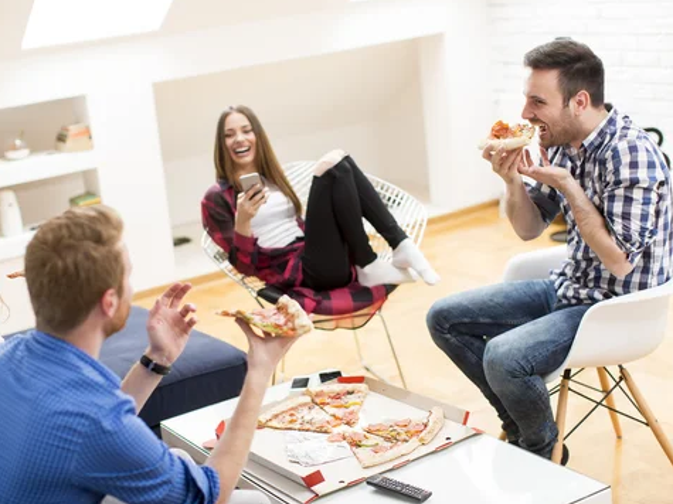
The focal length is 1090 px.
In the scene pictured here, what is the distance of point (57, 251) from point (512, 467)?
3.85 ft

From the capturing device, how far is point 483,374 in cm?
313

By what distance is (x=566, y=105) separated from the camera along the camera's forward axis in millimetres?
2902

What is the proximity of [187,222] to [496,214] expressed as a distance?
6.22ft

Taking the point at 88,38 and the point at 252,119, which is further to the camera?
the point at 88,38

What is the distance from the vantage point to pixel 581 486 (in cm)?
234

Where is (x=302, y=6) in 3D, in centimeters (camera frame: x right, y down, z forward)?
(-18, -130, 575)

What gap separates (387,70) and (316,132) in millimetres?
614

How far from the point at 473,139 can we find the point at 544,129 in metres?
3.61

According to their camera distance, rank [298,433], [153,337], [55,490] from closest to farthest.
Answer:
[55,490], [153,337], [298,433]

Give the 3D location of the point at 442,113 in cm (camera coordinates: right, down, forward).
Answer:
(63, -82, 644)

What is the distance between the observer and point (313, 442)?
2695 mm

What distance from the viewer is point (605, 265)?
2787mm

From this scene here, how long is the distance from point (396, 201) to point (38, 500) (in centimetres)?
283

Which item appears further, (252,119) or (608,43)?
(608,43)

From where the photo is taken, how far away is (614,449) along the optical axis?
334 centimetres

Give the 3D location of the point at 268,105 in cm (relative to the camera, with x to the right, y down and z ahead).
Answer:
(-41, -88, 657)

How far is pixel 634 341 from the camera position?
2.85 m

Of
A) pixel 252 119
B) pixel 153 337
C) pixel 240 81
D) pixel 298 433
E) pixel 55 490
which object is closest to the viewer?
pixel 55 490

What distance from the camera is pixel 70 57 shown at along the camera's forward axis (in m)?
5.20

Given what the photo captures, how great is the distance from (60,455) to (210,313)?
3.51m

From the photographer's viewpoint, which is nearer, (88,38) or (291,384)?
(291,384)

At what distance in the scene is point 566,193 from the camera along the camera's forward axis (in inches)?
111
